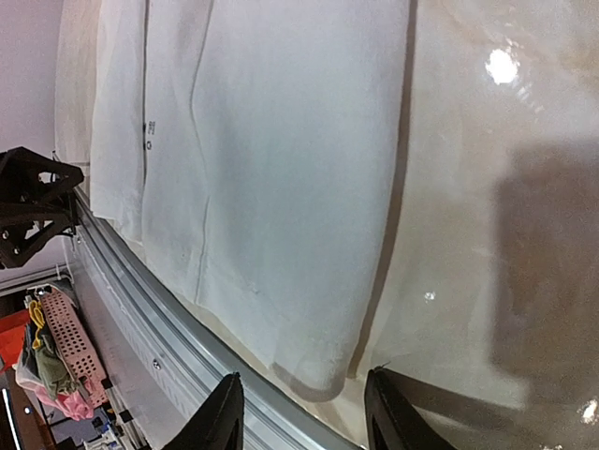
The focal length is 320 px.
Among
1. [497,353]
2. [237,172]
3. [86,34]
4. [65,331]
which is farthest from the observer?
[65,331]

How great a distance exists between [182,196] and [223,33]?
79 millimetres

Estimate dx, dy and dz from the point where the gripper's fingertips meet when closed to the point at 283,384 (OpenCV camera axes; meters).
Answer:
(-0.009, 0.018, 0.035)

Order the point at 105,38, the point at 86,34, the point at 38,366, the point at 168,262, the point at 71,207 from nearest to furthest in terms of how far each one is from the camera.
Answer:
the point at 168,262, the point at 105,38, the point at 86,34, the point at 71,207, the point at 38,366

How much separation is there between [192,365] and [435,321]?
0.173 m

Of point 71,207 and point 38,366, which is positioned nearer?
point 71,207

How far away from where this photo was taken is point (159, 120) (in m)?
0.156

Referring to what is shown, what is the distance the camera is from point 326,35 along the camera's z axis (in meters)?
0.081

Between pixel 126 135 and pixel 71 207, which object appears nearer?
pixel 126 135

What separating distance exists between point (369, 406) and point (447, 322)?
38mm

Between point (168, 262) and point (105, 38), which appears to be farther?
point (105, 38)

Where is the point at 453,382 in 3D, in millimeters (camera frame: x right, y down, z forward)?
(43, 45, 76)

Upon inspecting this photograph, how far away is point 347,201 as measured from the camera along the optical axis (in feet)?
0.283

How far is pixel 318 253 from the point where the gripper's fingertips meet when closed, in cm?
4.4

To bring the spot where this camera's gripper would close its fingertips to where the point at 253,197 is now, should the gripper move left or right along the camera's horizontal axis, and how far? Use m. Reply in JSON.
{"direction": "left", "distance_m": 0.018}

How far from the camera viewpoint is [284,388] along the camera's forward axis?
0.128 meters

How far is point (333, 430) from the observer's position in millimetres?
113

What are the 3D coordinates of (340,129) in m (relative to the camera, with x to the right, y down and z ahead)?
(0.011, -0.025, 0.084)

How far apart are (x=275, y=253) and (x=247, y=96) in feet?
0.183

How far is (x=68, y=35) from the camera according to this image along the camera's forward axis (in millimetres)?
356

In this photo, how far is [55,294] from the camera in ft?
2.120

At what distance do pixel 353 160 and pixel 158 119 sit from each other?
12.4 cm

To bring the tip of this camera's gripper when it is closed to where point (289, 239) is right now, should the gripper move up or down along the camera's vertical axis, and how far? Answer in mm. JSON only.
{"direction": "up", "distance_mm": 48}

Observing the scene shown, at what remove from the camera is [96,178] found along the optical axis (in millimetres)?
225

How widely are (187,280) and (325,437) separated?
0.103 m

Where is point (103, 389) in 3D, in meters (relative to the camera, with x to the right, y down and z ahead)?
(-0.488, 0.409, 0.612)

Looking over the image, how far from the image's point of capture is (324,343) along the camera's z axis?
0.325 feet
